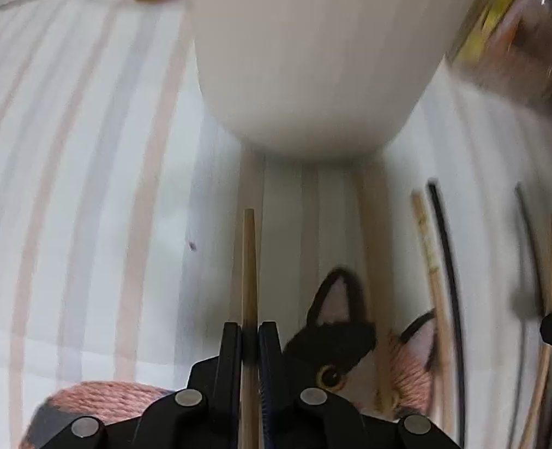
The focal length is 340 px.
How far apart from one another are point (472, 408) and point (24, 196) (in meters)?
0.33

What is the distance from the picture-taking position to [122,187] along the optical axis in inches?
7.40

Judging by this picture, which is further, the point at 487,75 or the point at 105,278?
the point at 487,75

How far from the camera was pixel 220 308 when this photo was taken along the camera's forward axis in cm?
17.1

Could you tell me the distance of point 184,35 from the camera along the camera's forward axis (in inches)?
9.27

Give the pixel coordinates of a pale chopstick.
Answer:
[248, 266]

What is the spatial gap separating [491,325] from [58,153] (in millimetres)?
315

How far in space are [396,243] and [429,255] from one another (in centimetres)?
2.4

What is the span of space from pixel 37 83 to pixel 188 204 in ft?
0.61

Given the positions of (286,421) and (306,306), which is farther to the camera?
(306,306)

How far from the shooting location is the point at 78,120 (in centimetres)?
20.1

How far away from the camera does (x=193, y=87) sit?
217 millimetres

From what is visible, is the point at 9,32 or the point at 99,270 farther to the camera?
the point at 9,32

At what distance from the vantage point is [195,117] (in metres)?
0.21

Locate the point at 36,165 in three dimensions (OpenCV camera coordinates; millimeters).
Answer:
(-165, -44, 187)

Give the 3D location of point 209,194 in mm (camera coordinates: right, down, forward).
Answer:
(-38, -17, 191)

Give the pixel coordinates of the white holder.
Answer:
[331, 9]

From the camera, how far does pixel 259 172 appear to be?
0.20 m

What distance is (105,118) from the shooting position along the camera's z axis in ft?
0.67
